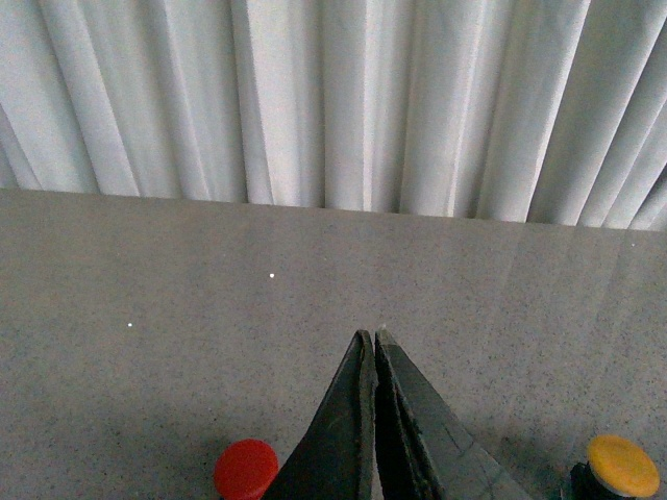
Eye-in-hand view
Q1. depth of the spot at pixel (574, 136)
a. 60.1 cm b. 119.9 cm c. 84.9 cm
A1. a. 60.1 cm

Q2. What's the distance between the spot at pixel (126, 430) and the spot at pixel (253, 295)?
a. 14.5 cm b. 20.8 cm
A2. b. 20.8 cm

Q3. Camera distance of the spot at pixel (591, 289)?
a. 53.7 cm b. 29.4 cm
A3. a. 53.7 cm

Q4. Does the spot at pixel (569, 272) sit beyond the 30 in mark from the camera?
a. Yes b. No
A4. b. No

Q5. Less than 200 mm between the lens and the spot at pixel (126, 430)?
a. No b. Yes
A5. a. No

